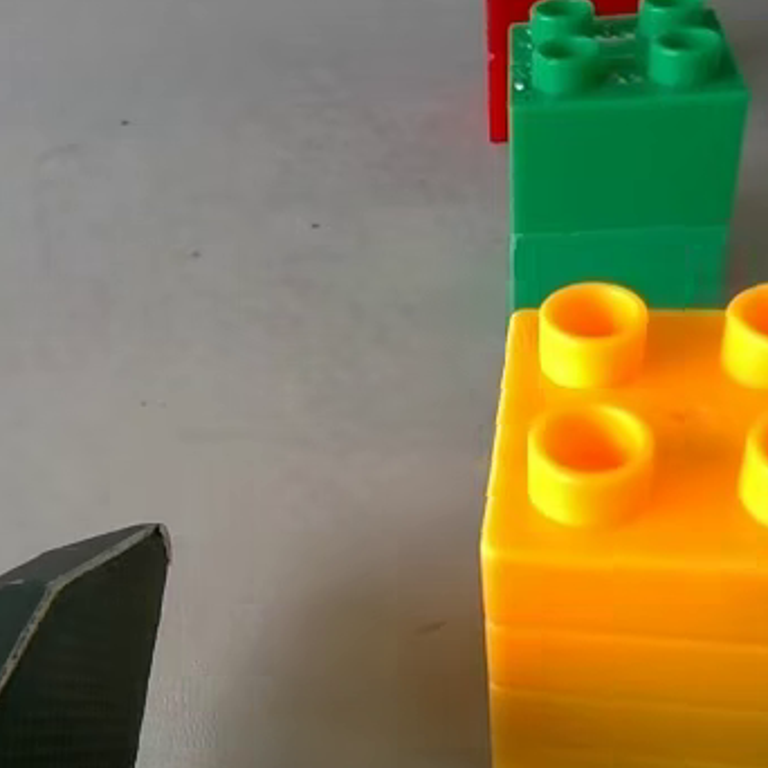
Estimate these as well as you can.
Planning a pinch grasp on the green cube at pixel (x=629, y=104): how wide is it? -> 0.030 meters.
